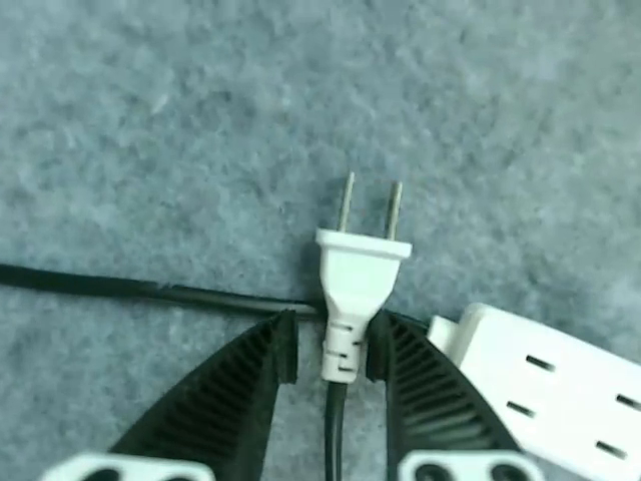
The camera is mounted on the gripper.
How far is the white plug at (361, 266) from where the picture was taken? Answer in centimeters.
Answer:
The depth is 10.7 centimeters.
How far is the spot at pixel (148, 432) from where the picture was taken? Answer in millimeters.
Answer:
It's about 83 millimeters away.
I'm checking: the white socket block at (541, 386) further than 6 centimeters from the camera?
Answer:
yes
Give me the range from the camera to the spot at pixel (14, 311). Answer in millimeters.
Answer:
The camera is 114 millimeters from the spot at pixel (14, 311).
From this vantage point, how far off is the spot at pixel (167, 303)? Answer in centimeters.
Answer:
Around 11.7 centimeters.
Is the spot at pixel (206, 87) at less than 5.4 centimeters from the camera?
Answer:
no
